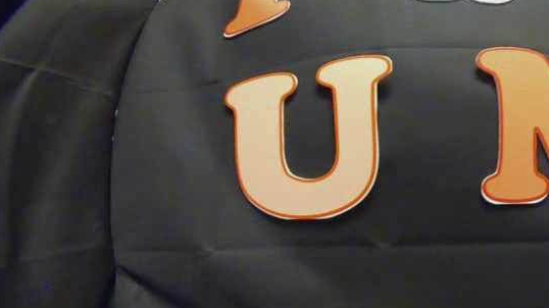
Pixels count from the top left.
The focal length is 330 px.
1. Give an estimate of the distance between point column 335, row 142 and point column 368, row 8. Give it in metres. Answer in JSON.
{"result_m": 0.339}
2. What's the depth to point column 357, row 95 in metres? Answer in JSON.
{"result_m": 0.582}
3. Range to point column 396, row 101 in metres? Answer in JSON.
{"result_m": 0.555}
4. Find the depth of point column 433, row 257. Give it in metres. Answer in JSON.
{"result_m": 0.500}
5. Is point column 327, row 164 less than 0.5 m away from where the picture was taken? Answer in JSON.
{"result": false}
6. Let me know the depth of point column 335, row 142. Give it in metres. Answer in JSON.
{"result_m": 0.597}
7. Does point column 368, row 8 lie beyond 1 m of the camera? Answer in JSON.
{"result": false}
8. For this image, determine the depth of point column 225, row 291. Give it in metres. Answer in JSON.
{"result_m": 0.658}
